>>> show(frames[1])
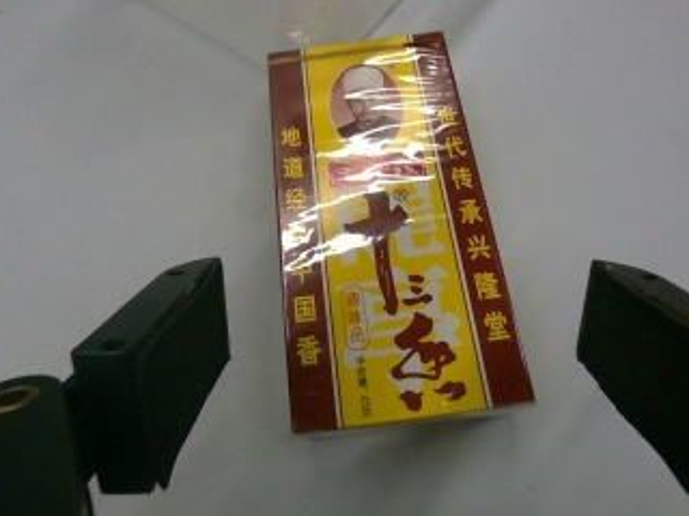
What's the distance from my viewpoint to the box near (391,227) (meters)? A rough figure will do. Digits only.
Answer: 0.13
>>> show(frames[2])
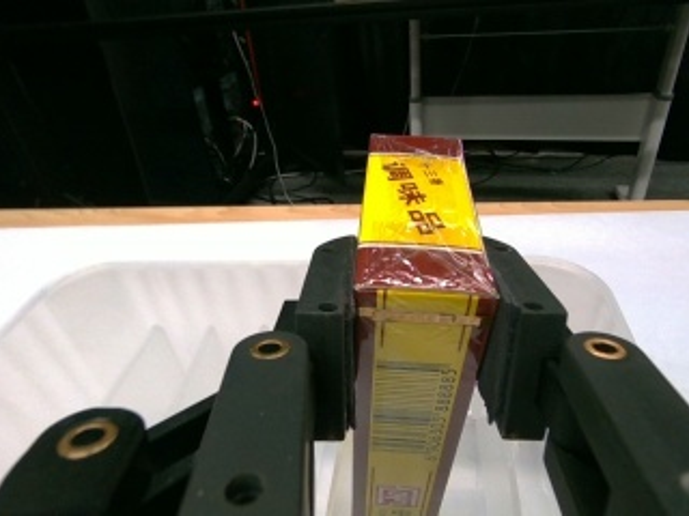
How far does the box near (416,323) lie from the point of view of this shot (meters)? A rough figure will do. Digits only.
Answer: 0.08
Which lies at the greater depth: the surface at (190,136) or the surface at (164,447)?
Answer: surface at (190,136)
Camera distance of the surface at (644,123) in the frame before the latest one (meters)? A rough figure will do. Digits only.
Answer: 0.17
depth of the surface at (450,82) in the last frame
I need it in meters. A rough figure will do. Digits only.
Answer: 1.71
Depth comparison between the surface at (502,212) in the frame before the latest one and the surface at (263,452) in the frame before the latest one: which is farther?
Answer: surface at (502,212) in the frame before the latest one
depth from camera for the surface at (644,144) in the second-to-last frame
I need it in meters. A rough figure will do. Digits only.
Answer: 0.16
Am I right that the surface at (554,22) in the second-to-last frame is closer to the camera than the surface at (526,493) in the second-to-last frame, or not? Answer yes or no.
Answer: No
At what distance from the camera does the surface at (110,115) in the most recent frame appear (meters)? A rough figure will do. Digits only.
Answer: 1.26
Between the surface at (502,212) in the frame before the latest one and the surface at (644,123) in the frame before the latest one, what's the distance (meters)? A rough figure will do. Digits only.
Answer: 0.07
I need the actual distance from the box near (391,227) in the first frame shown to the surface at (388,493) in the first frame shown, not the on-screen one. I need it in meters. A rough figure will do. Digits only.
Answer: 0.07
